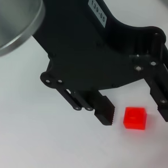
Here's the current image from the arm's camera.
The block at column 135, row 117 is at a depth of 28 cm.
